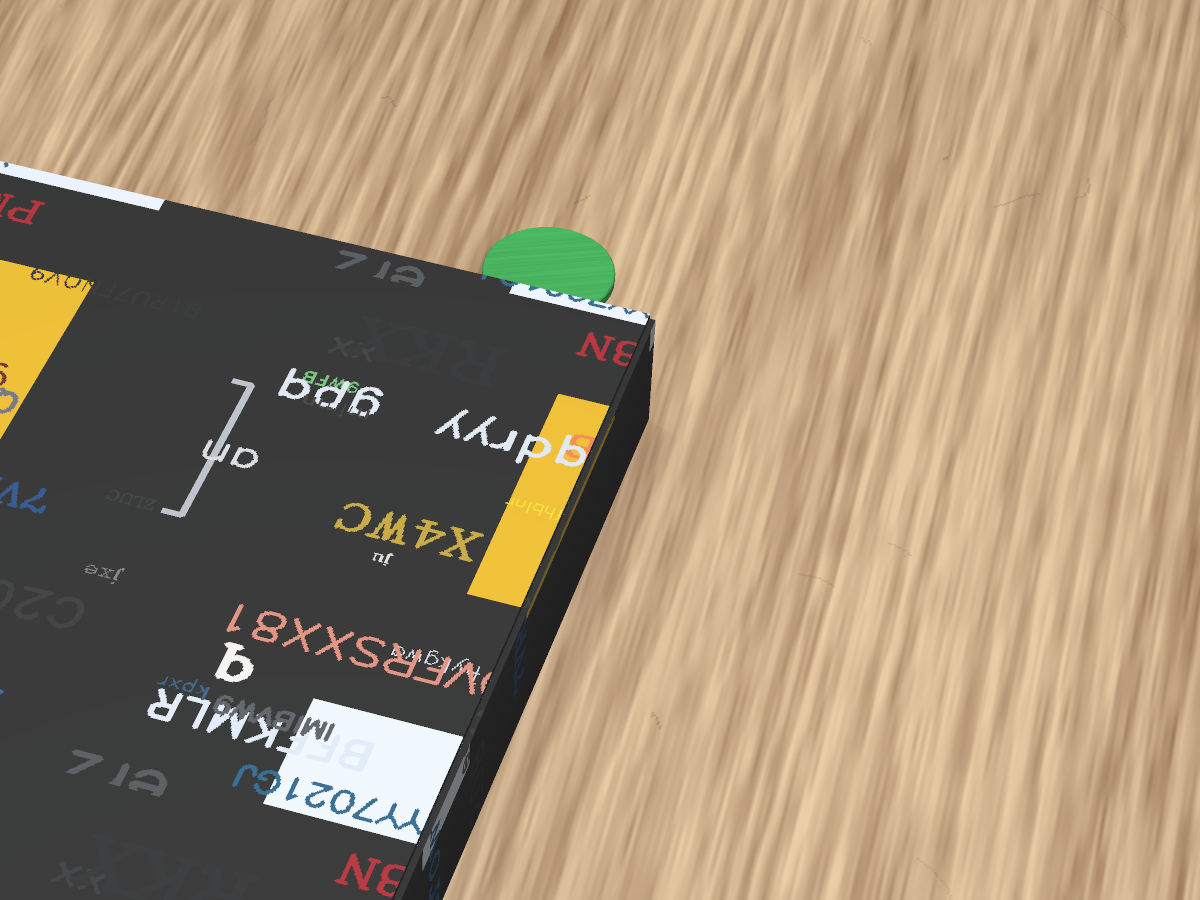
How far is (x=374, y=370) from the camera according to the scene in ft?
2.071

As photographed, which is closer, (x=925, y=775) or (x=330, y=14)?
(x=925, y=775)

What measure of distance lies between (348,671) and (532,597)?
3.2cm

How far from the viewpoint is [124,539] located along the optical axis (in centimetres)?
60.3

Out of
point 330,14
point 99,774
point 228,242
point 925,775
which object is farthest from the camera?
point 330,14

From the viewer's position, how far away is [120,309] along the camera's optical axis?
639mm

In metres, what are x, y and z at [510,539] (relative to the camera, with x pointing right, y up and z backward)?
(-0.013, -0.013, -0.606)

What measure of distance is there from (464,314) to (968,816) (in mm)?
115

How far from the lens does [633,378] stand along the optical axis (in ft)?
2.089

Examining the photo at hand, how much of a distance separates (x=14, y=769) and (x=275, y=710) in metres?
0.038

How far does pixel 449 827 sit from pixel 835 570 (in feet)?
0.296

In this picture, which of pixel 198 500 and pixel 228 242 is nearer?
pixel 198 500

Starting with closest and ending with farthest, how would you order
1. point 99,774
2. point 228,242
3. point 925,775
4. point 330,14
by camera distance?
1. point 99,774
2. point 925,775
3. point 228,242
4. point 330,14

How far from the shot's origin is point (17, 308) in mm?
638

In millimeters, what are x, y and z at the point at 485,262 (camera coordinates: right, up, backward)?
(-19, 32, -682)

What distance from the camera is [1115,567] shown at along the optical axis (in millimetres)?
640

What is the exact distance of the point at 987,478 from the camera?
65.3 centimetres

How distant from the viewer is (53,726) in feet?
1.888

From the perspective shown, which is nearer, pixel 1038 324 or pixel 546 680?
pixel 546 680

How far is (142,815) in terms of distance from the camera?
564 millimetres

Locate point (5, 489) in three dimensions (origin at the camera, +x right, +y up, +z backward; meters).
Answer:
(-0.090, -0.006, -0.609)

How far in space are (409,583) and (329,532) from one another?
1.6 centimetres

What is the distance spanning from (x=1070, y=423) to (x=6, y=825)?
0.649 feet
